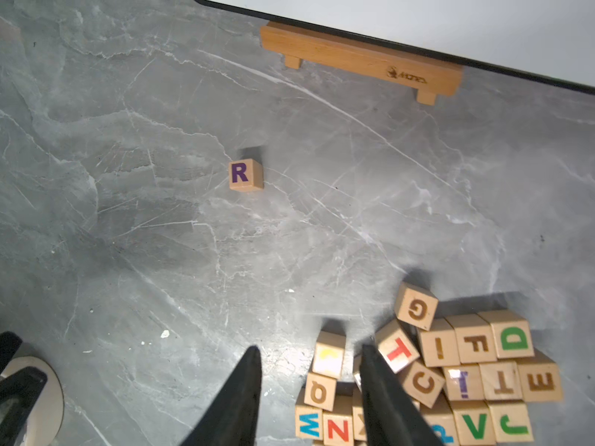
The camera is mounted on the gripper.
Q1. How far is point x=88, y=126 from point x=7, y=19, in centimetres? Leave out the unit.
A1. 24.6

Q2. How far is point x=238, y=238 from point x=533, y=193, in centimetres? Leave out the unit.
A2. 31.2

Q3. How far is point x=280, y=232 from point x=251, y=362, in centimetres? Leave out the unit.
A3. 21.1

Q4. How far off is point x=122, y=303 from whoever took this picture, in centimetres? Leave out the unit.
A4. 34.8

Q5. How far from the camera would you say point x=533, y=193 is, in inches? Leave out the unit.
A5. 9.3

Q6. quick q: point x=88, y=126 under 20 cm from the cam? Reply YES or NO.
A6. NO

